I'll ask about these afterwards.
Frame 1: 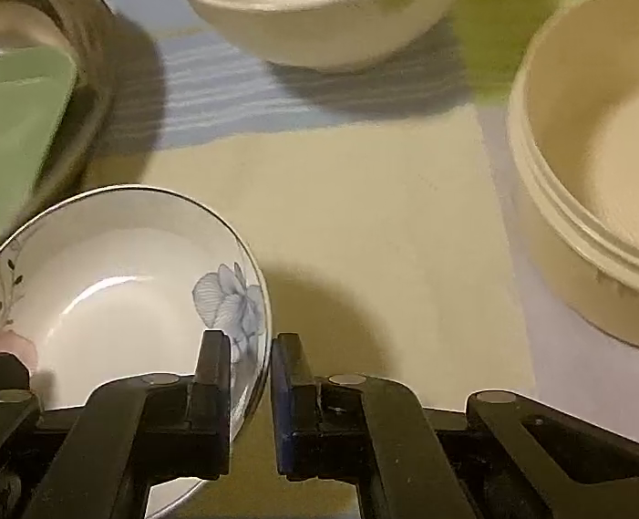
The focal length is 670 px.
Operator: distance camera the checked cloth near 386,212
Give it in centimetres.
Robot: 23.9 cm.
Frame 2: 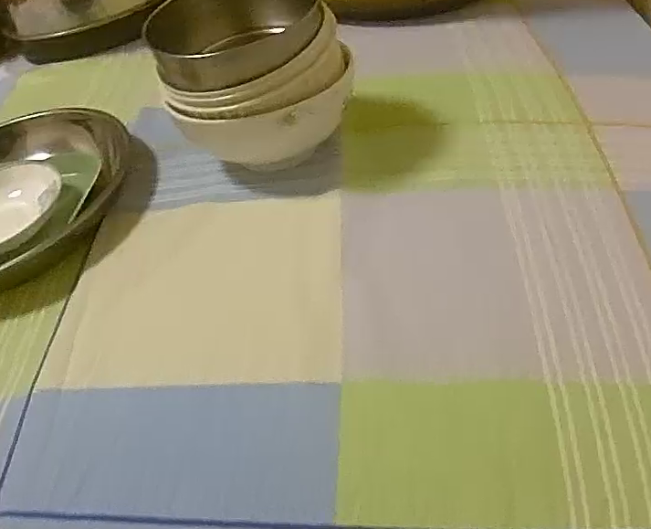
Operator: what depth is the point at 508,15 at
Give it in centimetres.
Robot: 60.4 cm.
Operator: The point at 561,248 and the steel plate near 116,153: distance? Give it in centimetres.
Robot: 30.6 cm.
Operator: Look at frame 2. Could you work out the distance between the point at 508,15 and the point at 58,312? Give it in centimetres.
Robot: 47.8 cm.
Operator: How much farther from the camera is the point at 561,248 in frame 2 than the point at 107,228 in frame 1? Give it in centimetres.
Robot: 18.5 cm.
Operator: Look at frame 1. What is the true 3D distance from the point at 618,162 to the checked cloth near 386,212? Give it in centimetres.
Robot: 8.7 cm.
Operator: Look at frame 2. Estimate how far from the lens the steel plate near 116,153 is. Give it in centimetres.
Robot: 47.3 cm.
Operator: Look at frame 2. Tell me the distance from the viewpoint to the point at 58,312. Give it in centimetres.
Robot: 39.5 cm.
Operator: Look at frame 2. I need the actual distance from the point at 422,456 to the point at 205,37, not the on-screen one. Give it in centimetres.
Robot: 31.6 cm.
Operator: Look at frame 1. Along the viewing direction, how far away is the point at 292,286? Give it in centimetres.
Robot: 23.2 cm.
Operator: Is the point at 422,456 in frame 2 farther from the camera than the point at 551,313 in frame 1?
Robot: Yes.
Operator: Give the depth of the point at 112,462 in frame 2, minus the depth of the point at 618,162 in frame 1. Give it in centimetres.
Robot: 7.8 cm.
